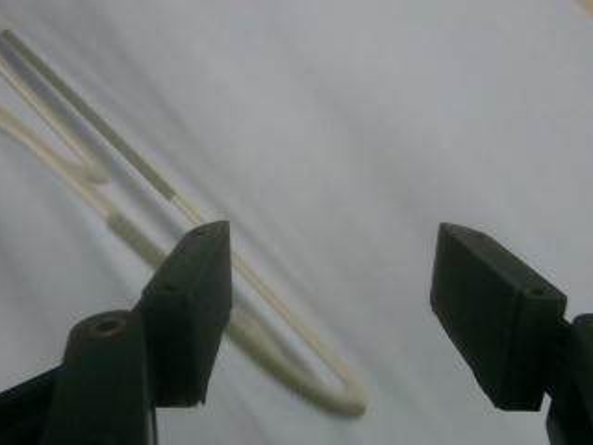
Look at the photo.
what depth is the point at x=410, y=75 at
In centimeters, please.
29.0 centimeters

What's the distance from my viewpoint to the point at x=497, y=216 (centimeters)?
26.5 centimeters

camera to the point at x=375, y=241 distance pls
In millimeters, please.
249 millimeters

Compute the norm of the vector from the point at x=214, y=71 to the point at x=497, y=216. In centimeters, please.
21.2 centimeters

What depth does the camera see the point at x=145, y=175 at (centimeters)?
24.4 centimeters

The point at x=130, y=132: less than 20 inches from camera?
Yep

